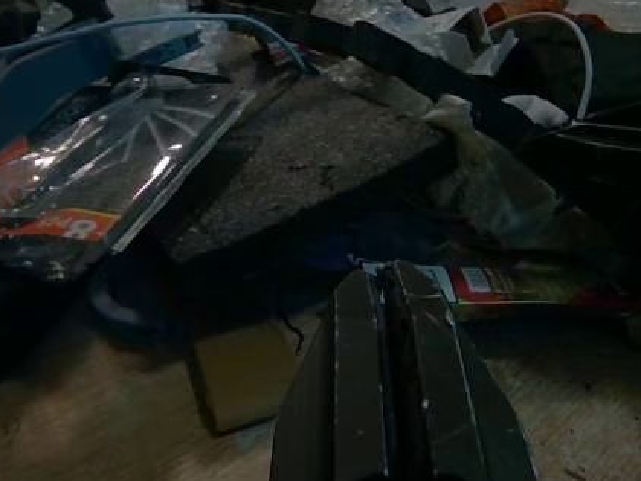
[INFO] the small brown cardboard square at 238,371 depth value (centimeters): 25.4
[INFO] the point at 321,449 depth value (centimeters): 7.3
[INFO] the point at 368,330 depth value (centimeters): 8.6
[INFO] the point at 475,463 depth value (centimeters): 6.6
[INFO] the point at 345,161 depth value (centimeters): 28.2
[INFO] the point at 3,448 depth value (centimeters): 22.8
